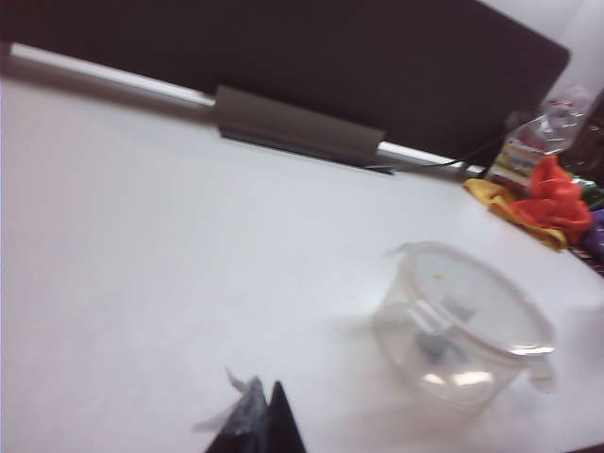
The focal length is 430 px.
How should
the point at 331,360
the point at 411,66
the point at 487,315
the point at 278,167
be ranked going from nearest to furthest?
1. the point at 331,360
2. the point at 487,315
3. the point at 278,167
4. the point at 411,66

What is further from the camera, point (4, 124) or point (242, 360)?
point (4, 124)

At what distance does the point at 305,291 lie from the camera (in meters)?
0.457

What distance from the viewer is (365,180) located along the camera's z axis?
797 mm

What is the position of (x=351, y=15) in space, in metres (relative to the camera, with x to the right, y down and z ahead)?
(0.073, -0.376, 0.763)

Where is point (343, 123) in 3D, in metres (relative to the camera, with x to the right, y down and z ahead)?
(0.069, -0.212, 0.868)

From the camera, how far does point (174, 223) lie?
1.533ft

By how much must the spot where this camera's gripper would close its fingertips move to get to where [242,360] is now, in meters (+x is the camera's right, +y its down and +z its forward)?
(-0.046, 0.071, 0.257)

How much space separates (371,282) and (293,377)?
19.3 cm

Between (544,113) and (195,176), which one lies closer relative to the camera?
(195,176)

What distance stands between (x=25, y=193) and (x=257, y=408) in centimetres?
42.6

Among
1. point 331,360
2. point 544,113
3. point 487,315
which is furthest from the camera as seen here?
point 544,113

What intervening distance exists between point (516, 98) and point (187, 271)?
0.938 meters

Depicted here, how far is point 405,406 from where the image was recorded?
379 millimetres

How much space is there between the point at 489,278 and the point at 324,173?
36.0 cm

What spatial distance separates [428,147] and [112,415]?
92.2 cm

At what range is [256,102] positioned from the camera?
30.68 inches

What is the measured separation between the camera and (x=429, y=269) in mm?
441

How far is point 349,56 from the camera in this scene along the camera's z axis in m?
0.809

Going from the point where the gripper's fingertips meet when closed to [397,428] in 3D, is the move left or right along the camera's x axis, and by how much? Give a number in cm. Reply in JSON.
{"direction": "right", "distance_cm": 8.2}

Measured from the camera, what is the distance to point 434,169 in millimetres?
1033

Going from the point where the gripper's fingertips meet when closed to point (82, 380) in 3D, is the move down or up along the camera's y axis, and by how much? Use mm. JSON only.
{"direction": "down", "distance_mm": 65}

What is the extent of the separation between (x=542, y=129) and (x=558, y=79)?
147mm

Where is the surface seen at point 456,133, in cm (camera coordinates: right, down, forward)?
(35.3, -22.8, 103.8)

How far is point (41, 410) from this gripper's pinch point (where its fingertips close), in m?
0.241

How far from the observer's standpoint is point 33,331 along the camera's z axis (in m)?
0.303

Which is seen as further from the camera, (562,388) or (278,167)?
(278,167)
